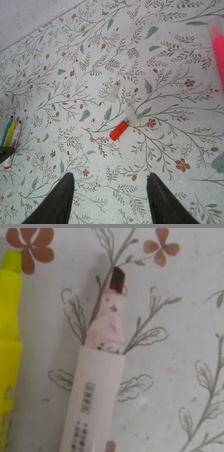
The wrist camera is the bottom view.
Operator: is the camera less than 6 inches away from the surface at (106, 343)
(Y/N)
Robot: Y
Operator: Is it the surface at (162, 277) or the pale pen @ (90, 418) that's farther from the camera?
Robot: surface at (162, 277)
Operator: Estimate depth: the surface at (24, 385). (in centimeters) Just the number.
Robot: 9.1
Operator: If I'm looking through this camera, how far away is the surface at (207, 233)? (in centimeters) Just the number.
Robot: 10.5
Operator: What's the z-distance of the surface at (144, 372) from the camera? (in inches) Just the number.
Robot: 4.0
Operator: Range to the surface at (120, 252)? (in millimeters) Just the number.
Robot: 98
